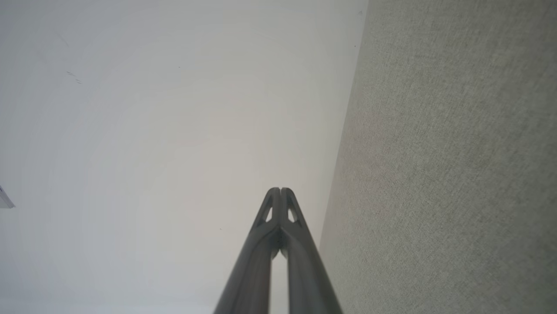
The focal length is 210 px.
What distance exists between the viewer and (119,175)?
1.890ft

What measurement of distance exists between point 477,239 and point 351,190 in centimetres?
18.3

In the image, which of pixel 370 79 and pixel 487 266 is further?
pixel 370 79

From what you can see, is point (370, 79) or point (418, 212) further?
point (370, 79)

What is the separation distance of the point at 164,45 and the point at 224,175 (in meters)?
0.340

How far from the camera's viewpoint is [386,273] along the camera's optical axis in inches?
8.67

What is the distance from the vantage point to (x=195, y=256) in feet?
2.399

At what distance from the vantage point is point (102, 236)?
64.6 centimetres

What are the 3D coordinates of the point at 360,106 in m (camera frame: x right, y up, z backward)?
(0.109, 0.089, -0.286)

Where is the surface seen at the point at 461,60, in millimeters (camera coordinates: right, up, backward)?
(119, 74, -136)

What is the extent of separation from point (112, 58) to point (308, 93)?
45.0 cm

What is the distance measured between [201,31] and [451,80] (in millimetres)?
508

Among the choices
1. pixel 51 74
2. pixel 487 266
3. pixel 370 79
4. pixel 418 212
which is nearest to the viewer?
pixel 487 266

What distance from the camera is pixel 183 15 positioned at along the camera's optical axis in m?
0.458

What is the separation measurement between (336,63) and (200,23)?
322 millimetres

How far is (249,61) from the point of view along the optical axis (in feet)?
1.669

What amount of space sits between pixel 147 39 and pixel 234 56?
191 millimetres

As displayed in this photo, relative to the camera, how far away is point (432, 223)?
6.35 inches

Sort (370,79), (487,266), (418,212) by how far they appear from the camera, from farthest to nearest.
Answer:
(370,79) → (418,212) → (487,266)

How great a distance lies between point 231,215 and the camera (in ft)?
2.215

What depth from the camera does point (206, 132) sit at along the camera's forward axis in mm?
565

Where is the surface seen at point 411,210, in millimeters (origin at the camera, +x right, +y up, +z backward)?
(114, -32, -183)

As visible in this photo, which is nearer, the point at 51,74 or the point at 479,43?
the point at 479,43
